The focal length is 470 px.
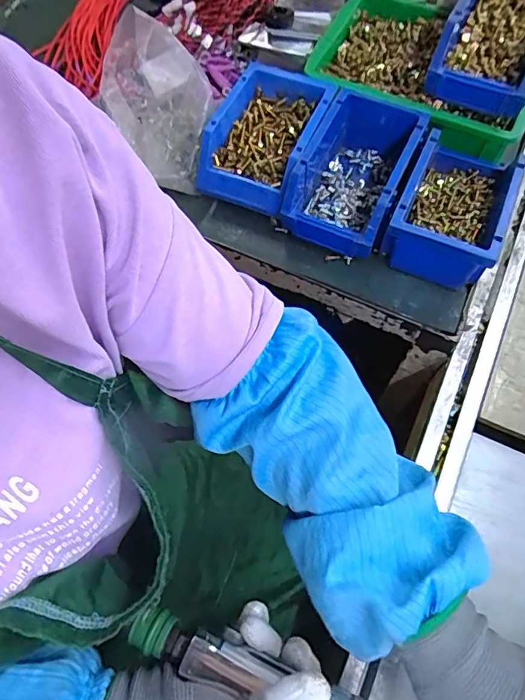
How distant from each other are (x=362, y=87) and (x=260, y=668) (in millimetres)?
546

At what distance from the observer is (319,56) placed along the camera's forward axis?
0.571 metres

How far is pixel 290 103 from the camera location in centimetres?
53.0

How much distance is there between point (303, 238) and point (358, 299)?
0.090 metres

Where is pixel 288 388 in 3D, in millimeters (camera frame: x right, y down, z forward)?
(17, 25, 304)

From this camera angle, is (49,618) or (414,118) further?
(414,118)

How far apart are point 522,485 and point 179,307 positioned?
35.9cm

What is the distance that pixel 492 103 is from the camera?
0.484 m

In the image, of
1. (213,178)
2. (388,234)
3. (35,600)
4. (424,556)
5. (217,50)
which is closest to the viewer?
(35,600)

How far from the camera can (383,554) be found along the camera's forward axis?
27.5cm

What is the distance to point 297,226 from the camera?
1.634ft

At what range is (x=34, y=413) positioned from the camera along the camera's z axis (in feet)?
0.750

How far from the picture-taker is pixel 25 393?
223 millimetres

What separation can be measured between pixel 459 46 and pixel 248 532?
54.9 centimetres

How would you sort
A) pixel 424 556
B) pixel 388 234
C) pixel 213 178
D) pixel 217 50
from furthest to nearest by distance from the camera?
pixel 217 50
pixel 213 178
pixel 388 234
pixel 424 556

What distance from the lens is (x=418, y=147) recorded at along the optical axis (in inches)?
18.98

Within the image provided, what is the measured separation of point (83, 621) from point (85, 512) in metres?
0.055

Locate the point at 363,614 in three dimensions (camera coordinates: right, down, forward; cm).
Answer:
(5.6, 14.5, 26.0)

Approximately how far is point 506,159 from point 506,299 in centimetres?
14.9

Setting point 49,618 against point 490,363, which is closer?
point 49,618

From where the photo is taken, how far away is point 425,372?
54.3 centimetres

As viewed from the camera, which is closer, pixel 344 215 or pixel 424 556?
pixel 424 556

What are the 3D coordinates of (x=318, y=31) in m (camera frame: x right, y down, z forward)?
(0.070, -0.395, 0.584)
